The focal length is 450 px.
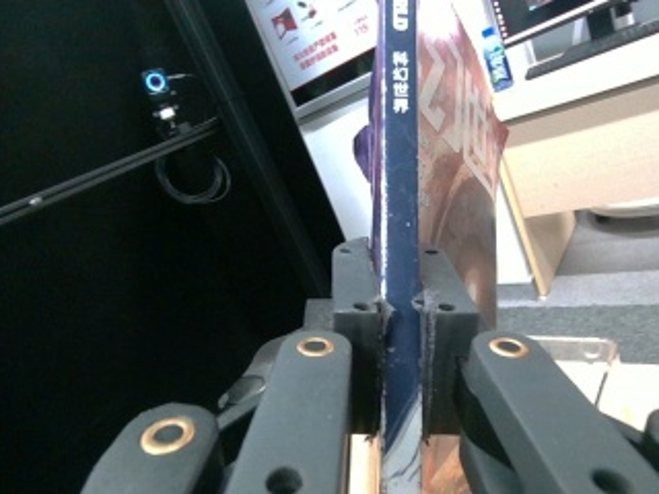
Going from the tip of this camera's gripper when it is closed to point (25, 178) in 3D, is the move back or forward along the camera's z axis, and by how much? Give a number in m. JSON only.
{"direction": "forward", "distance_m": 1.119}

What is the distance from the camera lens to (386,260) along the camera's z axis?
0.089 meters

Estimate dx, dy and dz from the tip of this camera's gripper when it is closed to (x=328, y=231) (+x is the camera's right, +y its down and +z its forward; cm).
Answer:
(-1.5, -7.1, 175.1)

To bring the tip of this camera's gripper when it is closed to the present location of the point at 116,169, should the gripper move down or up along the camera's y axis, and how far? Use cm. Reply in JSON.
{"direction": "up", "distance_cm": 24.3}

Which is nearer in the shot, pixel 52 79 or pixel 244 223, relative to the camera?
pixel 52 79

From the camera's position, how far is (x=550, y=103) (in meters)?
1.288

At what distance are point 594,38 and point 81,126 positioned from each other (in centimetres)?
174.5

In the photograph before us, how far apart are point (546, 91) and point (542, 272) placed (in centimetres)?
65.8

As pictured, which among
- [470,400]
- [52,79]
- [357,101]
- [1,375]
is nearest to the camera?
[470,400]

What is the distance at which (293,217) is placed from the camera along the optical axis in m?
1.767

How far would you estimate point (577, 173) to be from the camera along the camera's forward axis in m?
1.348

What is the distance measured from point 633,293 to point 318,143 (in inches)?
49.80

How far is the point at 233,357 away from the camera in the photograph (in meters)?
1.736

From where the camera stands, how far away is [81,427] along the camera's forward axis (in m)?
1.316

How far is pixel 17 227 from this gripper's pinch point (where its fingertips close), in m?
1.401

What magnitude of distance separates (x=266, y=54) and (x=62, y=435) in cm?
139.5

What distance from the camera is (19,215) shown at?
1.193 m

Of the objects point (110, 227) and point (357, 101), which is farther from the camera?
point (357, 101)

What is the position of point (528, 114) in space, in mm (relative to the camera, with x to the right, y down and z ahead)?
(605, -404, 1336)

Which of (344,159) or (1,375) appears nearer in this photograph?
(1,375)

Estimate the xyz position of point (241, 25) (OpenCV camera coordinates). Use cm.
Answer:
(-30.8, -78.5, 159.1)

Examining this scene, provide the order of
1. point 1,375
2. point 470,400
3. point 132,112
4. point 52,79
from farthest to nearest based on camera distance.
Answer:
point 132,112
point 52,79
point 1,375
point 470,400

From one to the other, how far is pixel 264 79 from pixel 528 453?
5.722ft

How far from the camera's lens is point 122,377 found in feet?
4.649

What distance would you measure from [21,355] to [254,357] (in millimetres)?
799

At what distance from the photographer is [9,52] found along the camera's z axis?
1231 millimetres

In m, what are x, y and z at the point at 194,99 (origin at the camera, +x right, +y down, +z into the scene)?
(-0.468, -0.513, 1.572)
